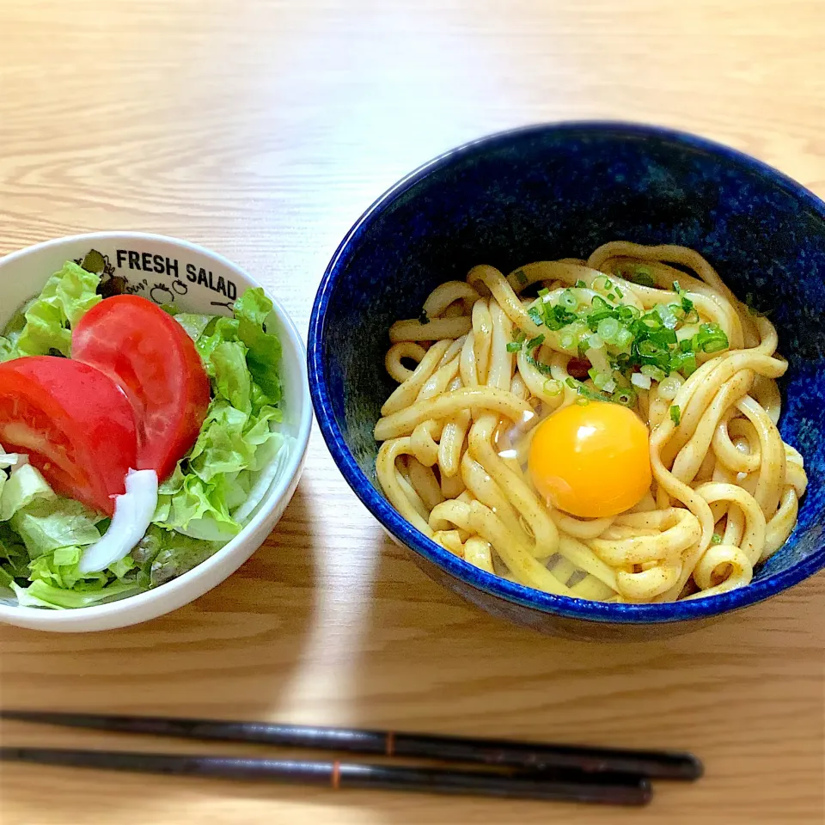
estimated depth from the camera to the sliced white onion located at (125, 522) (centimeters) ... 38
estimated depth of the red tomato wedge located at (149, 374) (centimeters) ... 39
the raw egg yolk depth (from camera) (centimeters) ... 38
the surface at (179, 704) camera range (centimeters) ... 39
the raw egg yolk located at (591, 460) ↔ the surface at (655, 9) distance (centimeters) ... 25
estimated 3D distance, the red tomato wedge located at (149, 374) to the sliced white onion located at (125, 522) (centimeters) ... 5
